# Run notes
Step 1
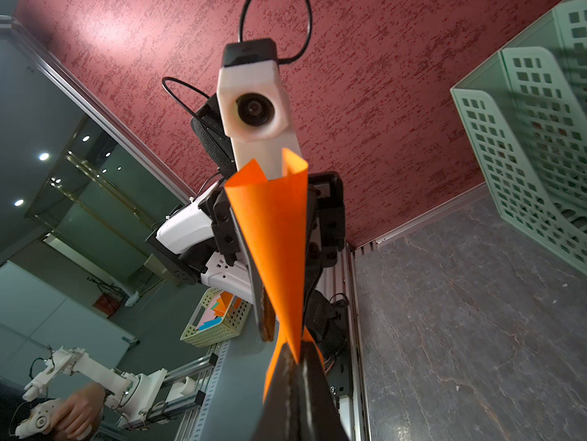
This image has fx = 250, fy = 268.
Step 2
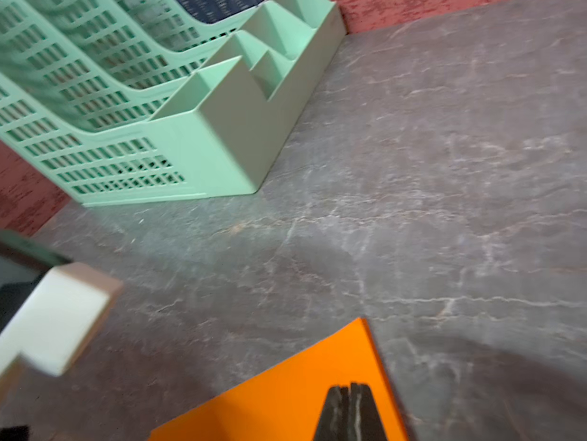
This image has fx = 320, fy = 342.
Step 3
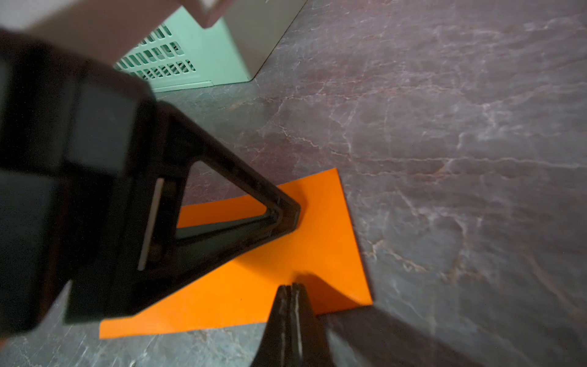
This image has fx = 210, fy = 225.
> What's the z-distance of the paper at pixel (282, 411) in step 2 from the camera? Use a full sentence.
The camera is separated from the paper at pixel (282, 411) in step 2 by 17.5 centimeters.
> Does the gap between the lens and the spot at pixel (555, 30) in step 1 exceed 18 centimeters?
yes
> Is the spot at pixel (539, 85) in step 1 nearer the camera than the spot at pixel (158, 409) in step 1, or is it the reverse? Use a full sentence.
In the comparison between the spot at pixel (539, 85) in step 1 and the spot at pixel (158, 409) in step 1, the closer to the camera is the spot at pixel (539, 85) in step 1.
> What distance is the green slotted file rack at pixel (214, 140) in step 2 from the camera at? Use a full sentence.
The depth at the green slotted file rack at pixel (214, 140) in step 2 is 28.6 centimeters.
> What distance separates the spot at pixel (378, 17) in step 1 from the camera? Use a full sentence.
The camera sees the spot at pixel (378, 17) in step 1 at a depth of 48.1 centimeters.
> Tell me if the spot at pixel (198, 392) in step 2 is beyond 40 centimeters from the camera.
no
